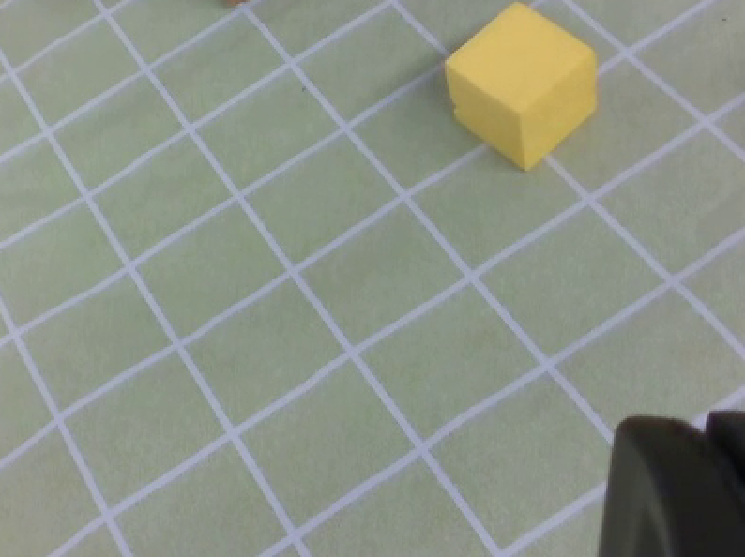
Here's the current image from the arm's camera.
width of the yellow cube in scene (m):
0.047
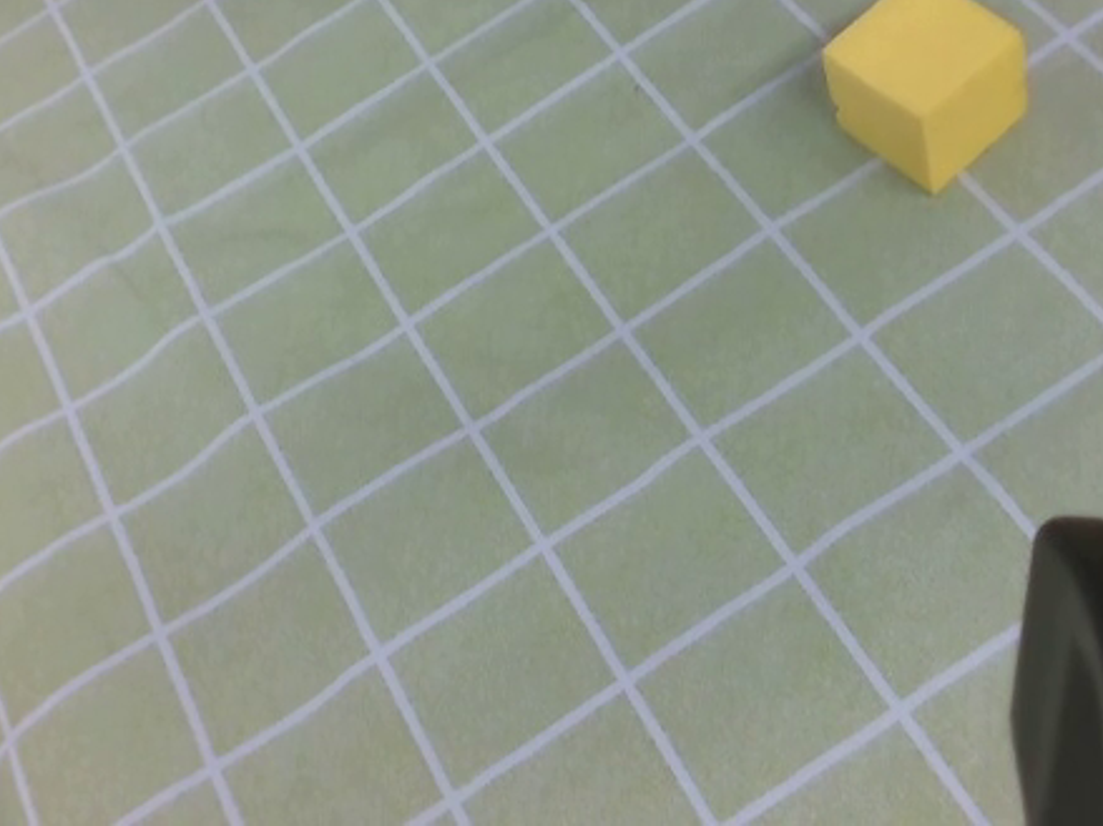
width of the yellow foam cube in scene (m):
0.049
